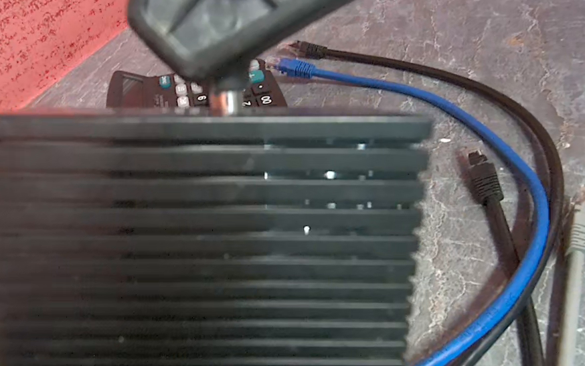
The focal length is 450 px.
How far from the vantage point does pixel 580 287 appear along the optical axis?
23.7 cm

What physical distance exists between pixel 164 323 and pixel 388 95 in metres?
0.340

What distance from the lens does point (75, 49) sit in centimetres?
55.6

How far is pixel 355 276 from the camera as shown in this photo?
7.1cm

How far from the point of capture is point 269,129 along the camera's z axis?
0.216ft

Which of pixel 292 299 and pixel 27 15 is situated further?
pixel 27 15

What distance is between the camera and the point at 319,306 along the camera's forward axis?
7.0cm

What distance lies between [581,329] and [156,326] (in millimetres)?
224

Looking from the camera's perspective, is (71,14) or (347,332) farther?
(71,14)

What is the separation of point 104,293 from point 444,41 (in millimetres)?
413

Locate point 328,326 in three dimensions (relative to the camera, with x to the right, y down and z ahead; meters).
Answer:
(0.005, 0.020, 0.071)

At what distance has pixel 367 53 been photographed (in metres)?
0.425

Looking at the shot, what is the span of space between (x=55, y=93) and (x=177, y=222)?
1.660 feet

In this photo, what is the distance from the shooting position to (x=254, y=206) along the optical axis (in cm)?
6.7

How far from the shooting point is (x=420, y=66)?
397 millimetres

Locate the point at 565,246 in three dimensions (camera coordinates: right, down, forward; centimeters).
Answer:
(13.1, 3.0, 25.8)

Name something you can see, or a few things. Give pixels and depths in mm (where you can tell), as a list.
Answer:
- plug (223,96): 73 mm
- blue cable (488,325)
